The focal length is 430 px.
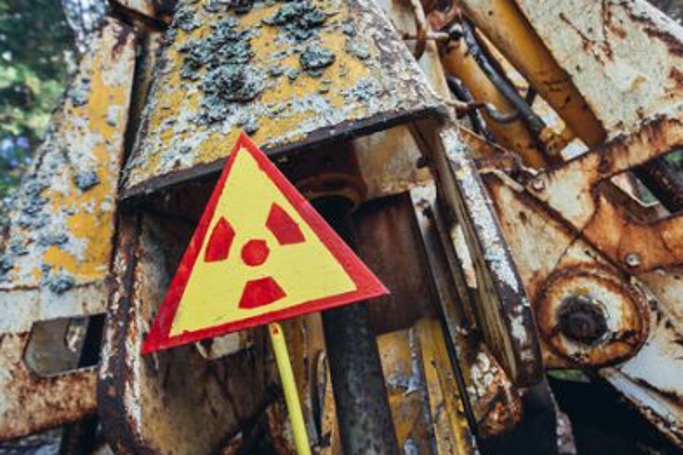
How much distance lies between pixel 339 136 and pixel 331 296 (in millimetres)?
348

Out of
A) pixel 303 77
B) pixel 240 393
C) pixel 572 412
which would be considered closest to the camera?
pixel 303 77

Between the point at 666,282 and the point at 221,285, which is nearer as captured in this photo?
the point at 221,285

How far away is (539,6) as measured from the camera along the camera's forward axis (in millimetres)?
1341

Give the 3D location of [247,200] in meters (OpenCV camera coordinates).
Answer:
(-0.18, -0.06, 0.91)

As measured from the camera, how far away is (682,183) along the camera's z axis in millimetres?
1525

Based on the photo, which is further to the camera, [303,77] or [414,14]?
[414,14]

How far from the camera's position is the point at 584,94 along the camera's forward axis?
125 centimetres

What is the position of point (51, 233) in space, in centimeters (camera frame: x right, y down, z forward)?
(-95, 2, 158)

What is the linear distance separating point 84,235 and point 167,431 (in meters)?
0.85

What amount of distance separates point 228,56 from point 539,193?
0.96m

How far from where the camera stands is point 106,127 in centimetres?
177

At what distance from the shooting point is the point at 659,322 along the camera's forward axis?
1.14 metres

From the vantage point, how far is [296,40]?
3.72 feet

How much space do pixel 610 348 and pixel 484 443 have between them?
1302 millimetres

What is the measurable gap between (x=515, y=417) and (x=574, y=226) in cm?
65

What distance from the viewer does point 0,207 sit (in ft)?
23.9

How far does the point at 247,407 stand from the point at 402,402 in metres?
0.54

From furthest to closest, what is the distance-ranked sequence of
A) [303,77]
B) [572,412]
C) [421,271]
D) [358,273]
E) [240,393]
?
[572,412], [421,271], [240,393], [303,77], [358,273]

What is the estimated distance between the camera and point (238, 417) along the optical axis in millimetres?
1372

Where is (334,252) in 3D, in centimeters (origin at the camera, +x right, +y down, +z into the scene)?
(-1, 5, 86)

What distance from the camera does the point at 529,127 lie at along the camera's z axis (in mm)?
2126

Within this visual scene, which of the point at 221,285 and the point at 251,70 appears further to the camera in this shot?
the point at 251,70
